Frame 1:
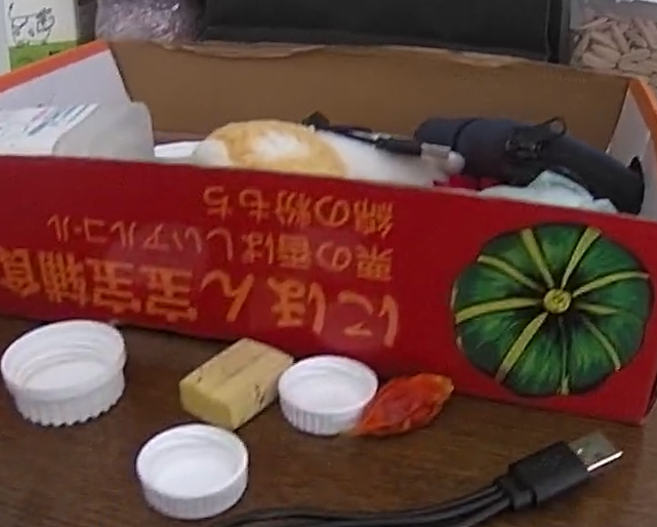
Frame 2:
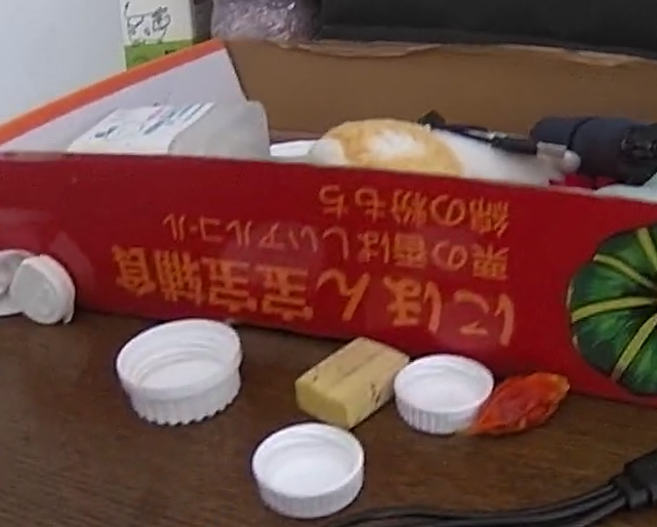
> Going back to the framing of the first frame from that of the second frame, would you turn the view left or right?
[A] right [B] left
A
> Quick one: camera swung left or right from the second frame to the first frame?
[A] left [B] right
B
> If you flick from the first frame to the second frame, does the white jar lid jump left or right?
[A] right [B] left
A
